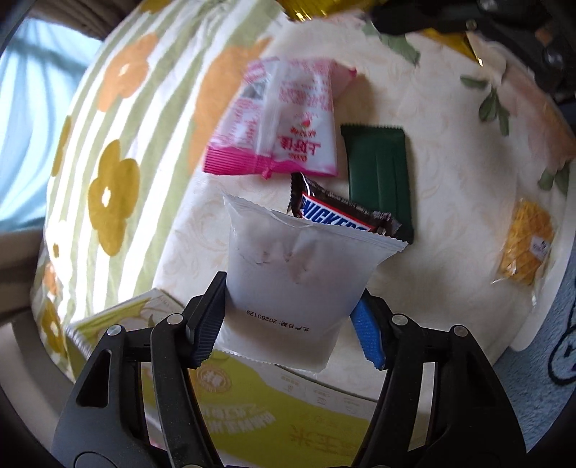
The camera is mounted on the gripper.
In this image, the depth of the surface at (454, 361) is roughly 4.8 cm.
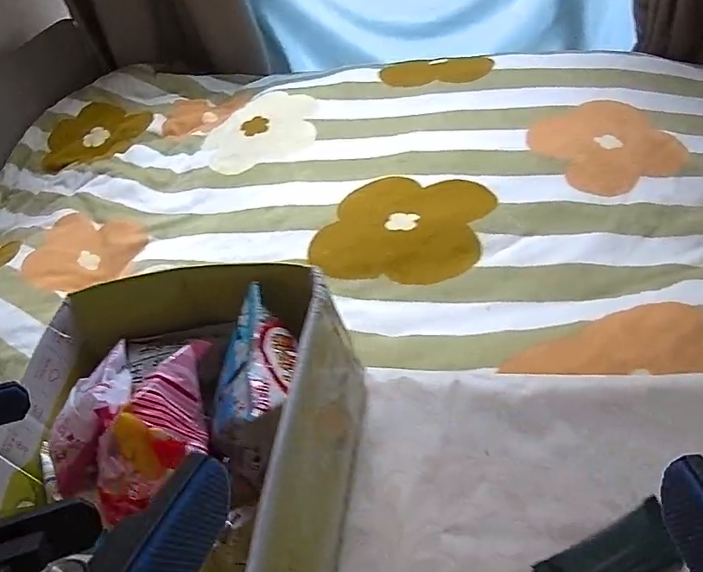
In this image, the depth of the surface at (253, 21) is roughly 141.1 cm.
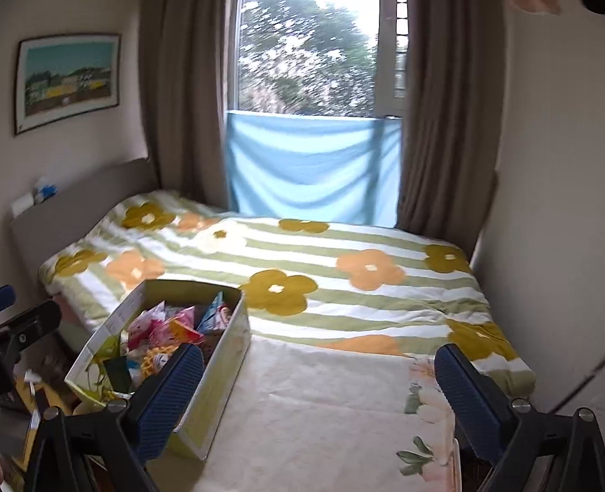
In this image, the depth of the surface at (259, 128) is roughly 155.9 cm.
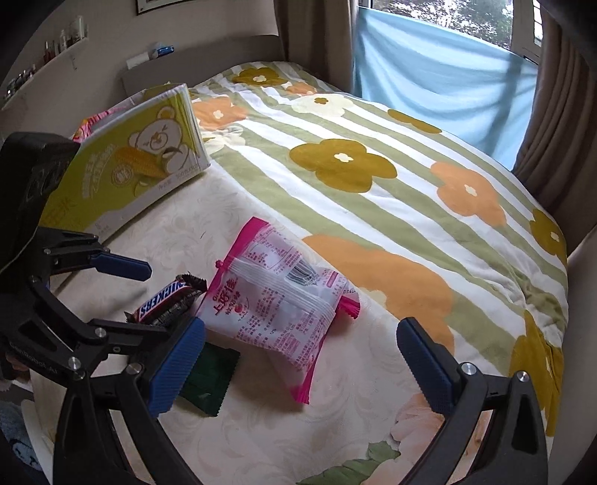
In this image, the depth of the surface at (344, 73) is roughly 107.2 cm.
